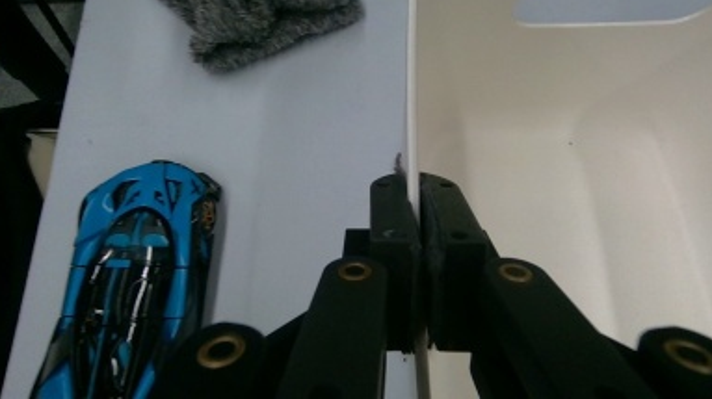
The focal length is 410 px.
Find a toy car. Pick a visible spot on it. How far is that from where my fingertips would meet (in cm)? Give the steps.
Where the fingertips would meet: pixel (401, 199), depth ~ 11.2 cm
Toy car: pixel (136, 290), depth ~ 19.9 cm
Ahead = object depth - fingertip depth = 19.9 - 11.2 = 8.7 cm
Right of the fingertips ~ -12.4 cm
Down from the fingertips ~ 5.0 cm
Total distance = sqrt(ahead**2 + right**2 + down**2) = sqrt(8.7**2 + (-12.4)**2 + 5.0**2) = 16.0 cm
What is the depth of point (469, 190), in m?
0.233
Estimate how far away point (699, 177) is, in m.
0.227
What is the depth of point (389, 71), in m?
0.272
